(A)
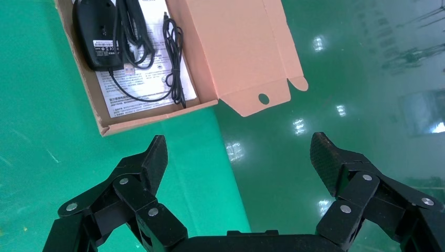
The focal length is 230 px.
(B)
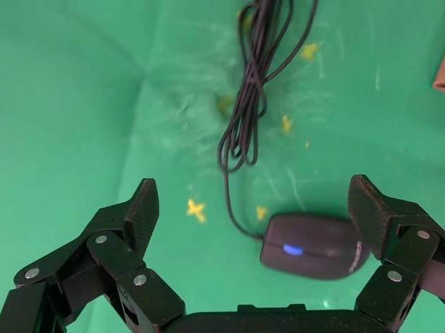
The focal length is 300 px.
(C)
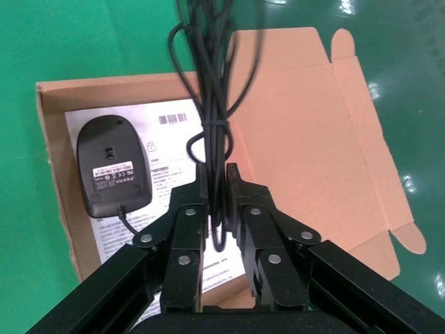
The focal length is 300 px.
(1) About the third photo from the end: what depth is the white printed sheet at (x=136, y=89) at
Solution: ~35.5cm
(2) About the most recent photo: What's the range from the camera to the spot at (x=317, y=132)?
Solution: ~37.0cm
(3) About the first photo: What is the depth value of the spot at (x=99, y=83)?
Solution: ~32.6cm
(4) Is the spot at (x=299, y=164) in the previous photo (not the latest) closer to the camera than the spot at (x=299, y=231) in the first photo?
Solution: yep
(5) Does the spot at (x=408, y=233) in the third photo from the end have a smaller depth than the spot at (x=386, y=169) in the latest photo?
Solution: yep
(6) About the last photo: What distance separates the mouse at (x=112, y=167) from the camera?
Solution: ~25.8cm
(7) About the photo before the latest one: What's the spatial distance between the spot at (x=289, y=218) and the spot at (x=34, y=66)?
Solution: ~21.1cm
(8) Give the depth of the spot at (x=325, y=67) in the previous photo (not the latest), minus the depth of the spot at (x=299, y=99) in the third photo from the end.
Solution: -36.5cm
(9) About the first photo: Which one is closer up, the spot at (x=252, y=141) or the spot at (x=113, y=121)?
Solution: the spot at (x=113, y=121)
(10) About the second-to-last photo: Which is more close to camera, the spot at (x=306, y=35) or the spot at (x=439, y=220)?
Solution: the spot at (x=306, y=35)
